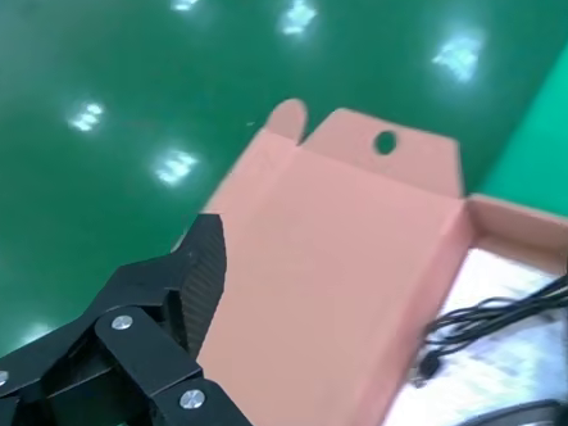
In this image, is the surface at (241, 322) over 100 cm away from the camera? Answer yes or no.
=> No
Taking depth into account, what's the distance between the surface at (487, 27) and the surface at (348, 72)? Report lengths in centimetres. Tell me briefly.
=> Close to 15.4 cm.
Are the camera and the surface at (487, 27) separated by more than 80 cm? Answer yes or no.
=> No
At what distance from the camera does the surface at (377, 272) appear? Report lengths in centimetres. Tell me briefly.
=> About 45.4 cm.
